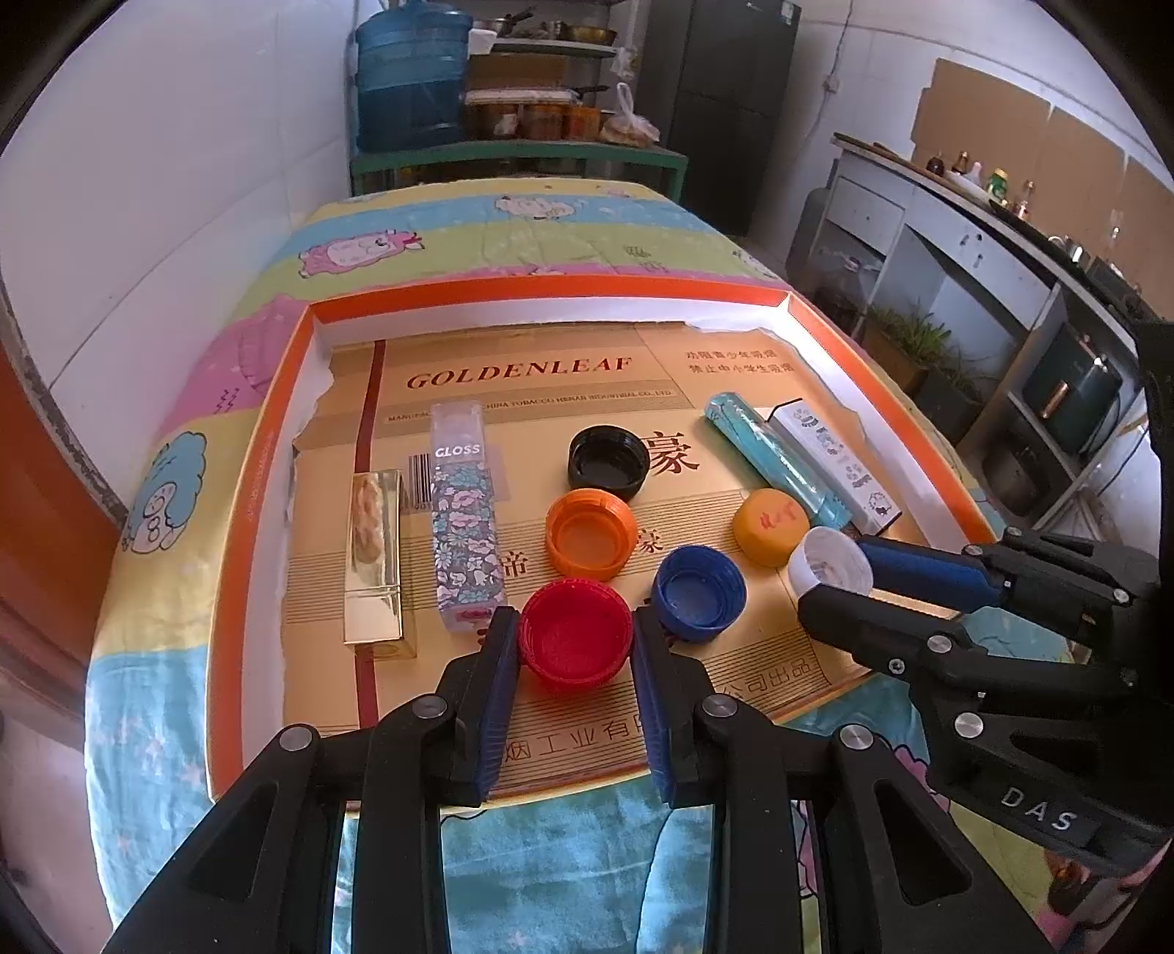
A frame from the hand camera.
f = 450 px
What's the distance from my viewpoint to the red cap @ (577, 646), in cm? 12.2 centimetres
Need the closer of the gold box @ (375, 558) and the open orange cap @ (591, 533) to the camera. the gold box
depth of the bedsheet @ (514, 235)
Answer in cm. 35.5 centimetres
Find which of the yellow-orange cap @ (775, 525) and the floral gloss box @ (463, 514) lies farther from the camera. the yellow-orange cap
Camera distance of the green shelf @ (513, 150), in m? 0.794 metres
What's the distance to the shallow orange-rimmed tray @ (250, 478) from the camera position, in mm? 127 millimetres
